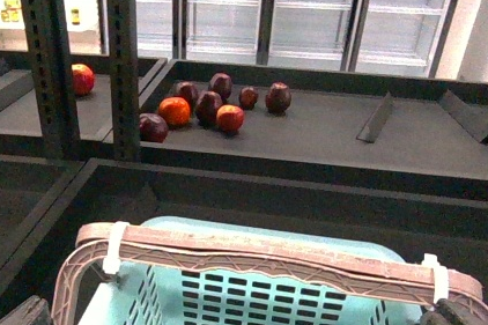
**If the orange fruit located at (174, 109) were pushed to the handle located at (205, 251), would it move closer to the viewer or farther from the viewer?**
closer

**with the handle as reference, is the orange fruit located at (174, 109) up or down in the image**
up

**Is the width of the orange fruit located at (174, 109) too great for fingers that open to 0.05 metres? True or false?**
true

